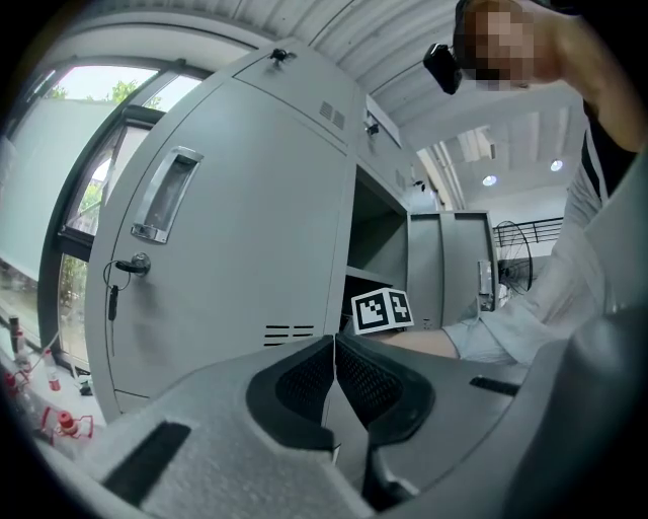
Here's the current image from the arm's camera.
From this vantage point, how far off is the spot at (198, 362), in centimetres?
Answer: About 11 cm.
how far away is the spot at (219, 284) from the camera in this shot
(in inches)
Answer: About 5 in.
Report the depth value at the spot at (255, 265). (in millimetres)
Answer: About 160 mm.
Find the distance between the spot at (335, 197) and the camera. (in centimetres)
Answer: About 24 cm.
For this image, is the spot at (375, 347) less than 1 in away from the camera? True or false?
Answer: False.
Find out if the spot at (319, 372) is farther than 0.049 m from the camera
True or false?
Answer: True.
